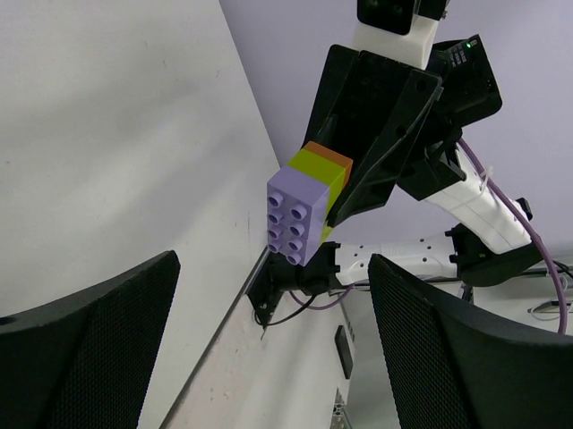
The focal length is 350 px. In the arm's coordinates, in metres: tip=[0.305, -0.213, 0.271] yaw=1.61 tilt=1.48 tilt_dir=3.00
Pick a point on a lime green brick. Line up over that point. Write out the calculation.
Lime green brick: pixel (320, 169)
Where the gripper would land: left of the image
Gap right in the image ≈ 0.041 m
Gap up in the image ≈ 0.069 m
Image right, in the arm's axes = (cos(yaw), sin(yaw)) = (cos(1.61), sin(1.61)) = (-0.039, 0.999)
Image up, in the arm's axes = (-sin(yaw), cos(yaw)) = (-0.999, -0.039)
Move = gap right × image right + gap up × image up = 0.041 × (-0.039, 0.999) + 0.069 × (-0.999, -0.039) = (-0.071, 0.038) m
Target = tip + move = (0.305, -0.213) + (-0.071, 0.038) = (0.234, -0.175) m
Length of the move = √((-0.071)² + 0.038²) = 0.081 m
Lined up to begin with (within 0.02 m)? 0.081 ≥ 0.02, so no
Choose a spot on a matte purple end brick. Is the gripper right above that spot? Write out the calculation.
Matte purple end brick: pixel (297, 198)
Where the gripper would land: left of the image
Gap right in the image ≈ 0.030 m
Gap up in the image ≈ 0.046 m
Image right, in the arm's axes = (cos(yaw), sin(yaw)) = (cos(1.61), sin(1.61)) = (-0.039, 0.999)
Image up, in the arm's axes = (-sin(yaw), cos(yaw)) = (-0.999, -0.039)
Move = gap right × image right + gap up × image up = 0.030 × (-0.039, 0.999) + 0.046 × (-0.999, -0.039) = (-0.047, 0.028) m
Target = tip + move = (0.305, -0.213) + (-0.047, 0.028) = (0.258, -0.185) m
Length of the move = √((-0.047)² + 0.028²) = 0.055 m
Lined up (within 0.02 m)? 0.055 ≥ 0.02, so no
